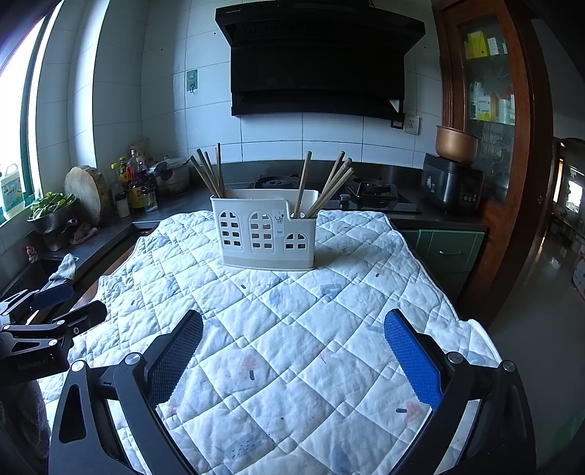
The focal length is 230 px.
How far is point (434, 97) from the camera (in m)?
0.90
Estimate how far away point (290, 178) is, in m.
1.02
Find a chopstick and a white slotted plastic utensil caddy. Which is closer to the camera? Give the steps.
Chopstick: pixel (325, 197), depth ≈ 34.9 cm
White slotted plastic utensil caddy: pixel (259, 235), depth ≈ 40.5 cm
Compare the depths: 34.9 < 40.5
Closer: chopstick
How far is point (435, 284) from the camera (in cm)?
37.9
